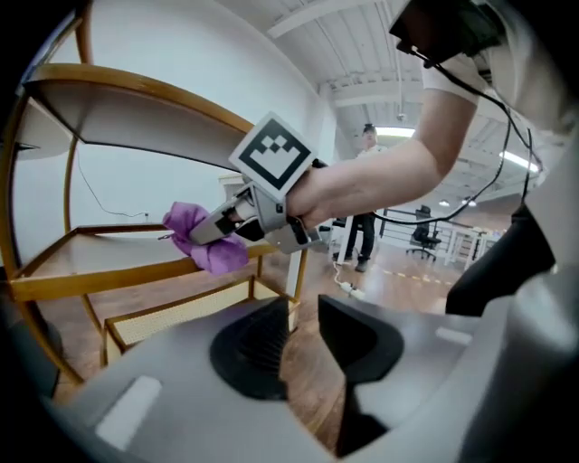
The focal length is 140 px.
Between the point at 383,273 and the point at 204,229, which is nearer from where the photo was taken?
the point at 204,229

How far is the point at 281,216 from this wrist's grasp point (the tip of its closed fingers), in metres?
0.07

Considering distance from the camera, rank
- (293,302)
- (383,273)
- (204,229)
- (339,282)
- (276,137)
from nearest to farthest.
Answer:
(276,137), (204,229), (293,302), (339,282), (383,273)

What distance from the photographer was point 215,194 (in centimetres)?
108.7

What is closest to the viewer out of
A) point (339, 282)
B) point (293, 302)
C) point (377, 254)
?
point (293, 302)

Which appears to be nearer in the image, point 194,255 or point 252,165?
point 252,165

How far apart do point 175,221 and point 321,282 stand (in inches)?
40.55

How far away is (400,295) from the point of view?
85.4cm

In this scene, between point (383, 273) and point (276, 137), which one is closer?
point (276, 137)

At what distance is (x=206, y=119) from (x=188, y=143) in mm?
125

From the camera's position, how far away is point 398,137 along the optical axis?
93.50 inches

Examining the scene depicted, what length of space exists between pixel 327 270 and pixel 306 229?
1144mm

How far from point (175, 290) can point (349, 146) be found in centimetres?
415.6

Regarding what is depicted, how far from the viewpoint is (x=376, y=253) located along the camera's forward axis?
1978 millimetres

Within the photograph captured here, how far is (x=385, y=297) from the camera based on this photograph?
831 millimetres

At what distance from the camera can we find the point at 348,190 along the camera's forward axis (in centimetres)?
14.1

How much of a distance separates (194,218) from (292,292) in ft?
2.06

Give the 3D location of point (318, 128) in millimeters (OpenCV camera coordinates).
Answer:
(403, -1515, 1730)

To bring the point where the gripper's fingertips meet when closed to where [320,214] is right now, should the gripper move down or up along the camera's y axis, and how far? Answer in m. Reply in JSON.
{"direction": "up", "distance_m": 0.073}

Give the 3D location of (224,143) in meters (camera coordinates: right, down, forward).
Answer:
(-0.131, -0.172, 0.225)

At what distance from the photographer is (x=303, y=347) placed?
0.46m

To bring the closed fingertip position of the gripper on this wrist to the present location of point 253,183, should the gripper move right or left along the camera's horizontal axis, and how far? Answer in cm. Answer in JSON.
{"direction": "left", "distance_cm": 4.3}

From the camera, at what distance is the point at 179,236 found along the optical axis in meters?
0.15

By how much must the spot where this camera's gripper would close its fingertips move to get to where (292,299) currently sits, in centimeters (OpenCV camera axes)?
(-0.4, 21.8, 39.3)

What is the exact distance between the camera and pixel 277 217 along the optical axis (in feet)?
0.45

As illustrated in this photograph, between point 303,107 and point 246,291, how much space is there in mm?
2359

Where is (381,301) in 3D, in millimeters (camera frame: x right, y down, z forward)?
(623, 493, 790)
